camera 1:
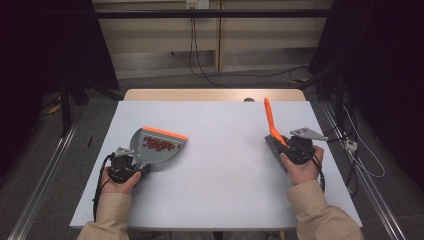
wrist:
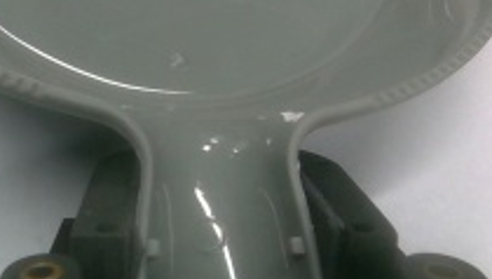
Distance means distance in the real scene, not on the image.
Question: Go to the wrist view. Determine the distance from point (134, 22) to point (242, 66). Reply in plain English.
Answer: The real-world distance between point (134, 22) and point (242, 66) is approximately 1.1 inches.

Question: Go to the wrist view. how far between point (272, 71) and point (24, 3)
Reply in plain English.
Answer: Between point (272, 71) and point (24, 3), the distance is 2.5 inches.

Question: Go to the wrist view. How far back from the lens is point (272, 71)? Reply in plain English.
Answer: In camera coordinates, point (272, 71) has a depth of 5.1 inches.

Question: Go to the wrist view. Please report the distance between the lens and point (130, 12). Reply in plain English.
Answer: Point (130, 12) is at a depth of 5.0 inches.

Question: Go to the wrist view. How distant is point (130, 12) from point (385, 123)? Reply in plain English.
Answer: The distance separating point (385, 123) and point (130, 12) is roughly 3.0 inches.

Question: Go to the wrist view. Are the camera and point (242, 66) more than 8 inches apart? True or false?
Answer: False.

